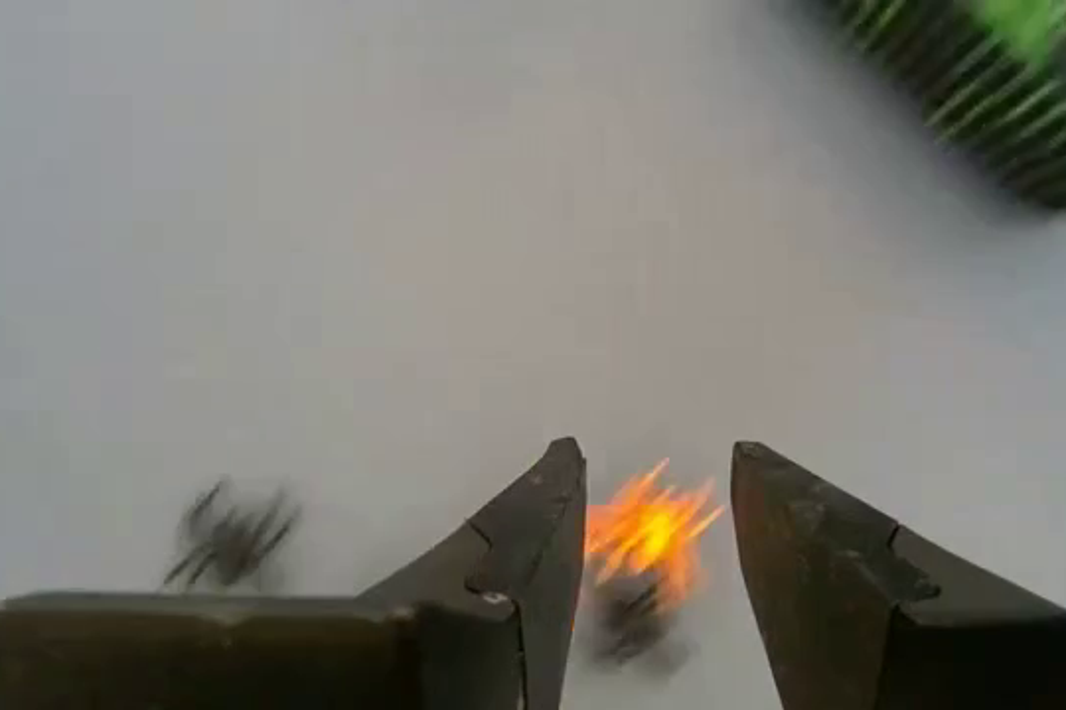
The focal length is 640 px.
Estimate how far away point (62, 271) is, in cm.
16.9
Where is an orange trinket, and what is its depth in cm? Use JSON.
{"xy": [646, 537], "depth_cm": 18.1}
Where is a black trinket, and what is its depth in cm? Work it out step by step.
Position in the image: (233, 533)
Edge pixels: (180, 524), (274, 551)
Size in pixels = sqrt((274 - 180)**2 + (551 - 524)**2) = 98 px
True size ~ 2.5 cm
Distance = focal length * true size / size in pixels = 640 * 2.5 / 98 = 16.3 cm
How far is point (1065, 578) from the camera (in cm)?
20.3
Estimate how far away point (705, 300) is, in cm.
20.0
